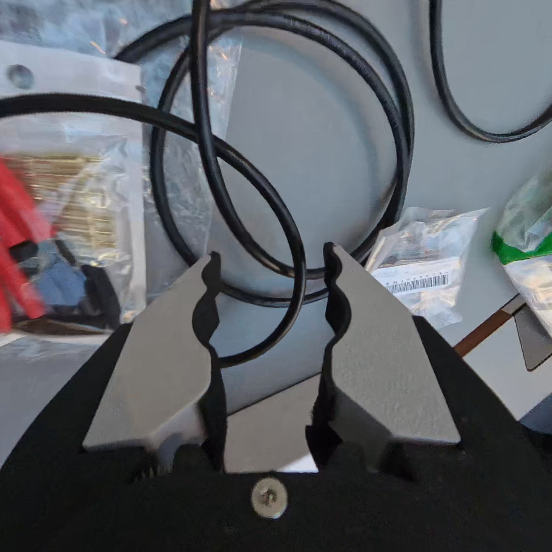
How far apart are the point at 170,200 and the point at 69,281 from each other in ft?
0.199

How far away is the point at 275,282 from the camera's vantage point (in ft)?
0.623

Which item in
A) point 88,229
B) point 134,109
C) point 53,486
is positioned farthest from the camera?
point 88,229

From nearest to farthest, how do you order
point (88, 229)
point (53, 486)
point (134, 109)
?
point (53, 486), point (134, 109), point (88, 229)

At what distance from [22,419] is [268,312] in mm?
145

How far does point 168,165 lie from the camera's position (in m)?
0.148

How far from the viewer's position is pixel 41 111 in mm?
115

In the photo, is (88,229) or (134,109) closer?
(134,109)

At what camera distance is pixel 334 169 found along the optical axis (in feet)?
0.585

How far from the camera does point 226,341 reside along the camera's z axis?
19.2 cm

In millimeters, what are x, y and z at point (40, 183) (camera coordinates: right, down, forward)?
(-99, -39, 131)

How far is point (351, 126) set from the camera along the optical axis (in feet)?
0.568

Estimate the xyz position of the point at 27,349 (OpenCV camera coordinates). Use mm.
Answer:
(-124, 37, 154)

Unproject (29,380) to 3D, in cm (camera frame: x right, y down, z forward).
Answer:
(-12.8, 5.4, 16.0)

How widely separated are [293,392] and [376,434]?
0.158 meters

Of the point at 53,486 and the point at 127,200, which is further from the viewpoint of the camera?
the point at 127,200

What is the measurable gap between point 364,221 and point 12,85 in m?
0.178

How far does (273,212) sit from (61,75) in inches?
4.20

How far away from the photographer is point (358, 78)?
0.544 feet

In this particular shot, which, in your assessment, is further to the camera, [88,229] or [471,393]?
[88,229]

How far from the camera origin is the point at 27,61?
0.118m

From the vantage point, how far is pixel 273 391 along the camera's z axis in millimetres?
219

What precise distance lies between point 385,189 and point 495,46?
102 mm
